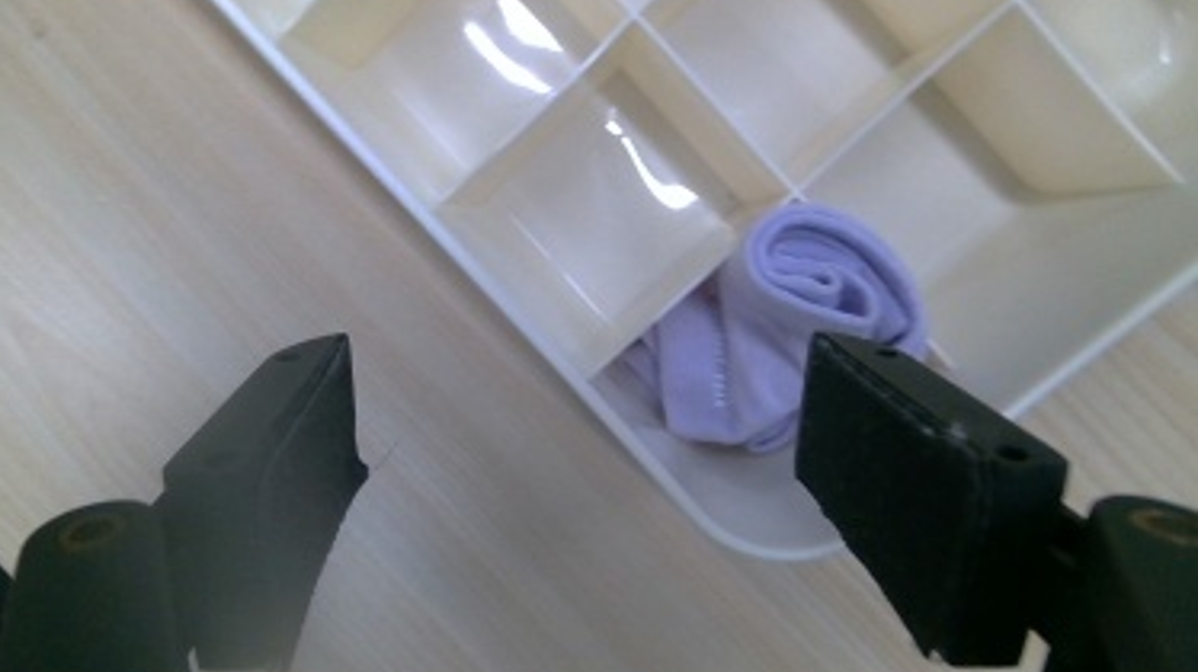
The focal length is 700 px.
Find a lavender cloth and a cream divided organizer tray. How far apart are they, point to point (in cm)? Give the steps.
Lavender cloth: at (815, 280), depth ~ 14.8 cm
Cream divided organizer tray: at (975, 100), depth ~ 19.1 cm
Difference in the image plane ~ 8.3 cm
Depth difference = 19.1 - 14.8 = 4.3 cm
Distance = sqrt(difference in the image plane**2 + depth difference**2) = sqrt(8.3**2 + 4.3**2) = 9.3 cm
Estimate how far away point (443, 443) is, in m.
0.231
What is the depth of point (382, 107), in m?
0.213
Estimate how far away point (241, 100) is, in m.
0.221
